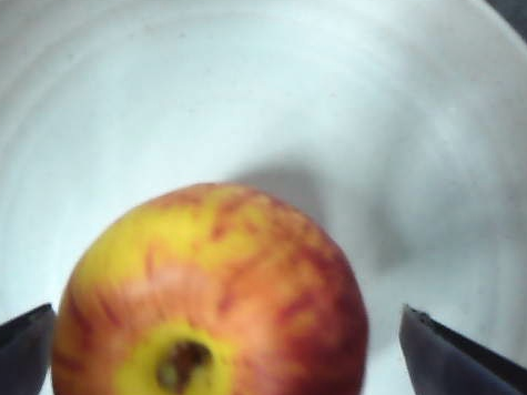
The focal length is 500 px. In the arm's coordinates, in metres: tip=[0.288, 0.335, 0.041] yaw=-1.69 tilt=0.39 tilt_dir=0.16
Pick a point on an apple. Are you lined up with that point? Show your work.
Apple: pixel (210, 383)
Spot straight below the gripper: (239, 318)
Error right in the picture ≈ -0.001 m
Error up in the picture ≈ -0.005 m
Picture right, in the arm's axes = (cos(yaw), sin(yaw)) = (cos(-1.69), sin(-1.69)) = (-0.119, -0.993)
Picture up, in the arm's axes = (-sin(yaw), cos(yaw)) = (0.993, -0.119)
Move = error right × picture right + error up × picture up = -0.001 × (-0.119, -0.993) + (-0.005) × (0.993, -0.119) = (-0.005, 0.002) m
Target = tip + move = (0.288, 0.335) + (-0.005, 0.002) = (0.283, 0.337) m
Length of the move = √((-0.005)² + 0.002²) = 0.005 m
Lined up (within 0.02 m)? 0.005 < 0.02, so yes
